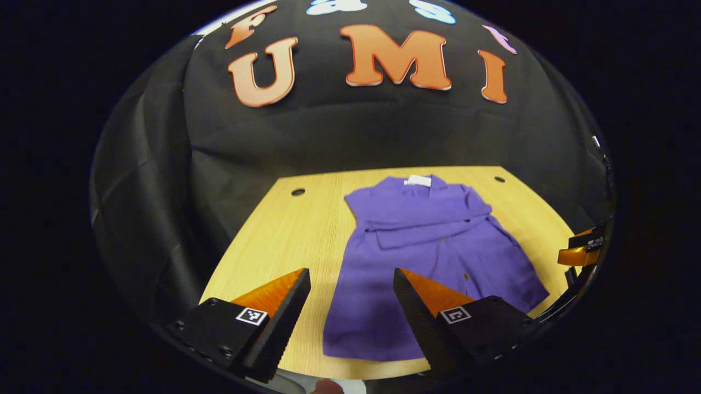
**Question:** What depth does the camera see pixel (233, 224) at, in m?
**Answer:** Depth: 0.829 m.

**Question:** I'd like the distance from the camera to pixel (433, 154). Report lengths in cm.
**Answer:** Maybe 68.9 cm.

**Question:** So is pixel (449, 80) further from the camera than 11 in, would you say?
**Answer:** Yep

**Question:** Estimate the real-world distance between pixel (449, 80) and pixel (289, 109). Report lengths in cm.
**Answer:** Just about 61.9 cm.

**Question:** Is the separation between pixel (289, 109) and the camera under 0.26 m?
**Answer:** Nope

